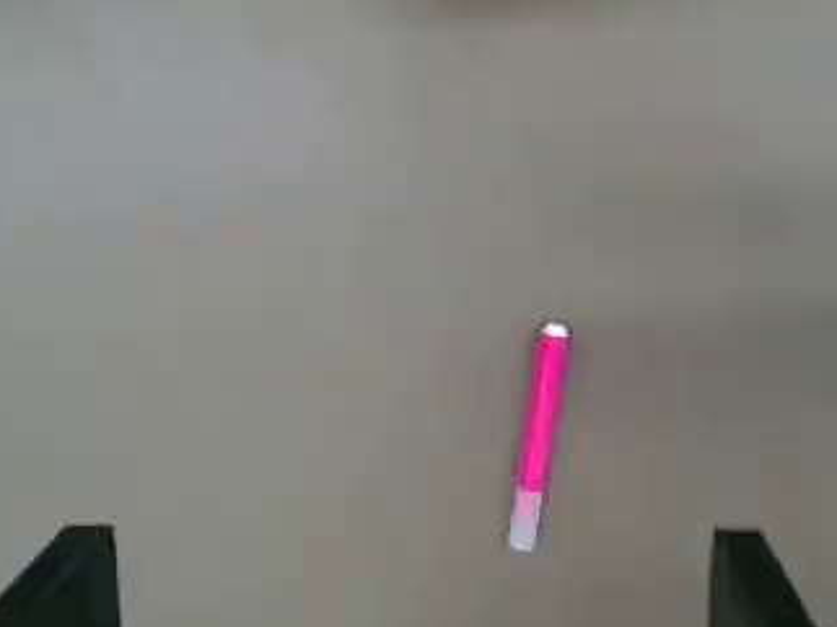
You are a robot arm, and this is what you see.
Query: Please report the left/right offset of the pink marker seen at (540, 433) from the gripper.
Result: About 39 mm to the right, I think.
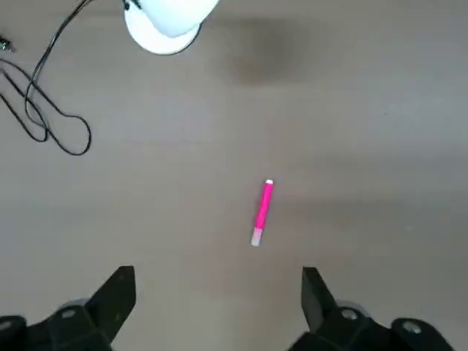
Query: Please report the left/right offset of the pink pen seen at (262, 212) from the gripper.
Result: About 54 mm to the right, I think.
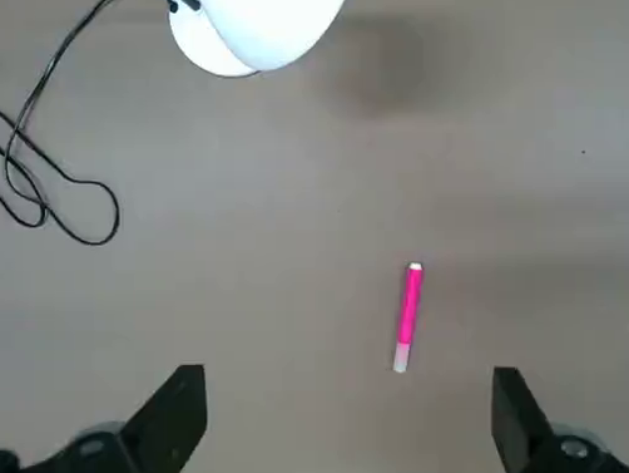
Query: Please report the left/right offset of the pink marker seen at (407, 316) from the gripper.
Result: About 37 mm to the right, I think.
